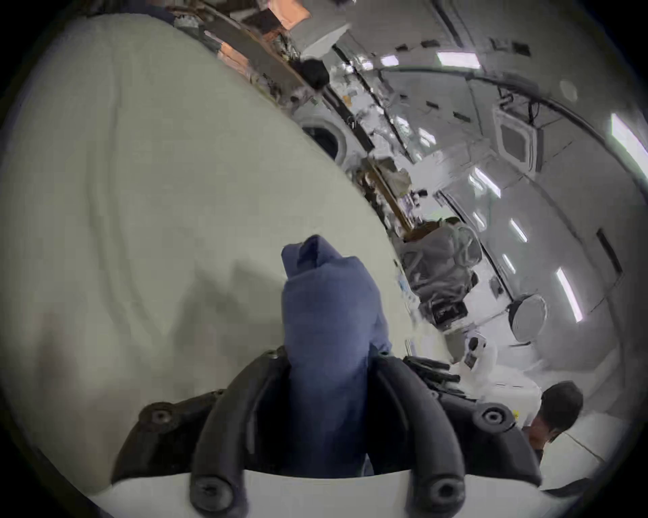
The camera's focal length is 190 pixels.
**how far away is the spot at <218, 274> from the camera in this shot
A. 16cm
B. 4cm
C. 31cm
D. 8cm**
A

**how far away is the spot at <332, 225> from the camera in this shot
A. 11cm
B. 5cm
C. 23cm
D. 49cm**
D

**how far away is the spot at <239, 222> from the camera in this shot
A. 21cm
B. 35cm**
A

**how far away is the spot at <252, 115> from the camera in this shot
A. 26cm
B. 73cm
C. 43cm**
C

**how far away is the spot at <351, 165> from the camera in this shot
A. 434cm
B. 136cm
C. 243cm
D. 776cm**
B

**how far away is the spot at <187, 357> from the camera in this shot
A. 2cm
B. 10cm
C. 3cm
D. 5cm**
B

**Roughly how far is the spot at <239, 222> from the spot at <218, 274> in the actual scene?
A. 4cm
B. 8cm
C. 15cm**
B

